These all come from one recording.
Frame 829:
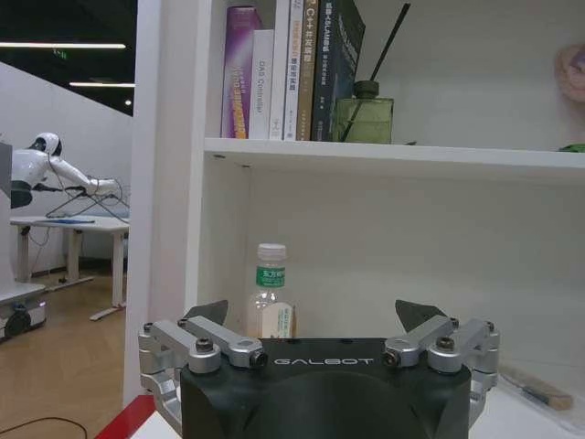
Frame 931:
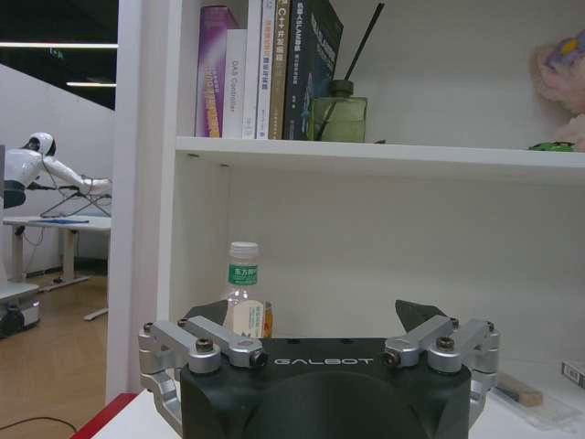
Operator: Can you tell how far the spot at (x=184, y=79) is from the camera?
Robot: 50.2 centimetres
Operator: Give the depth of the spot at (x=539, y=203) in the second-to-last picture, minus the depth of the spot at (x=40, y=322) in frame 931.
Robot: -206.6 centimetres
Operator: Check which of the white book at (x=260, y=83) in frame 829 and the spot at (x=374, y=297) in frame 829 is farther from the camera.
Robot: the spot at (x=374, y=297) in frame 829
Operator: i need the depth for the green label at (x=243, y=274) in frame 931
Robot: 49.9 centimetres
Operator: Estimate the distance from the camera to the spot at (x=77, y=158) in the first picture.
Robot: 437.9 centimetres
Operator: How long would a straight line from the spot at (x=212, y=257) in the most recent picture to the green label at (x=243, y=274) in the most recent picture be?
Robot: 17.9 centimetres
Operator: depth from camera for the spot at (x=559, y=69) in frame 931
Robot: 59.3 centimetres
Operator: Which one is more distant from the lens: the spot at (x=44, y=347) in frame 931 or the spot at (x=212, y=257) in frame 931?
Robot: the spot at (x=44, y=347) in frame 931
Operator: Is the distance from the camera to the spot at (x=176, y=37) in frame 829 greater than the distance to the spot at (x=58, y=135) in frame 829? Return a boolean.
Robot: false
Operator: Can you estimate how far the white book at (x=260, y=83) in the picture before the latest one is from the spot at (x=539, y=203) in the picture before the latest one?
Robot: 53.5 centimetres
